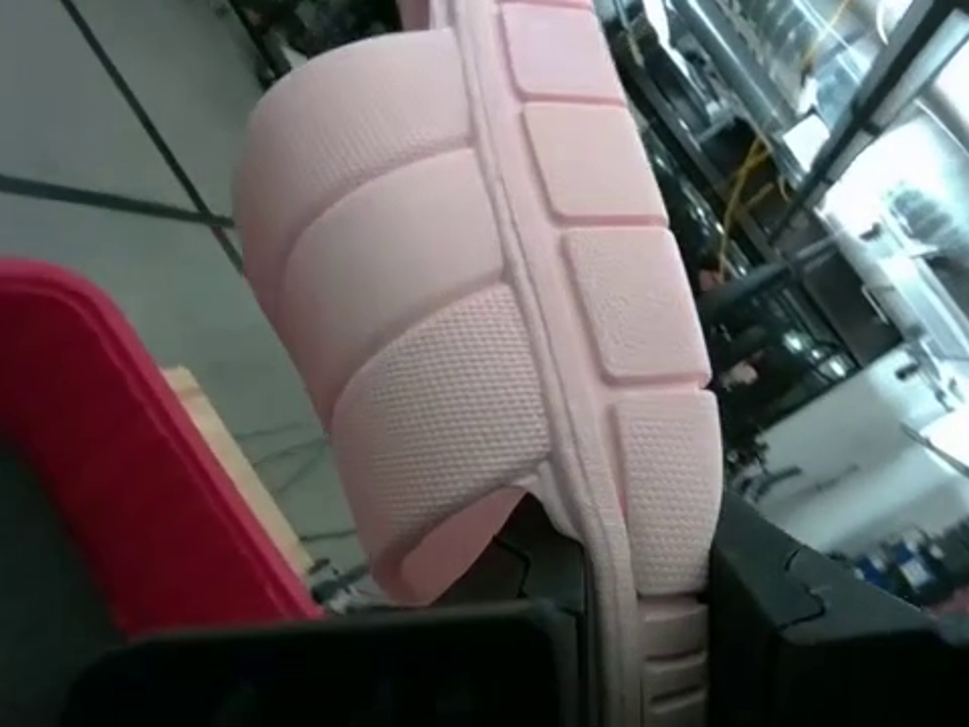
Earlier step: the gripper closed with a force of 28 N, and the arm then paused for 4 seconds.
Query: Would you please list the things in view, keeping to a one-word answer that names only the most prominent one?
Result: Slipper
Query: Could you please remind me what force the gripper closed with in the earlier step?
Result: The gripper closed with a force of 28 N.
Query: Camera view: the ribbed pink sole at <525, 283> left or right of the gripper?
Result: Left.
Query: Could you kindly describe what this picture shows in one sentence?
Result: A black gripper holds a pink slipper with a textured strap above a pale tiled floor, with a red-rimmed object on the left and cluttered equipment in the background.
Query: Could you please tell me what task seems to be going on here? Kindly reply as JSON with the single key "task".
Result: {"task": "gripping and moving a pink slipper"}
